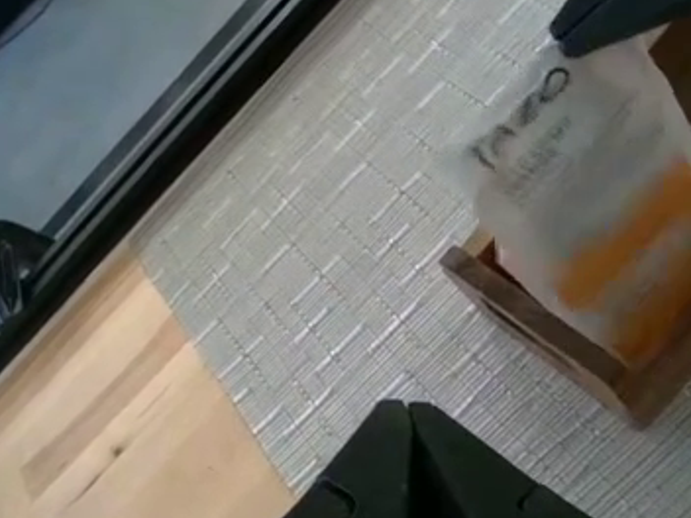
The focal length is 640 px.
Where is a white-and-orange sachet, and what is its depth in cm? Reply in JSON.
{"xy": [603, 201], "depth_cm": 18.1}
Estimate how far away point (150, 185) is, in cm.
37.3
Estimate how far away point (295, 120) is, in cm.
34.7
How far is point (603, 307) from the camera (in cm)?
19.4
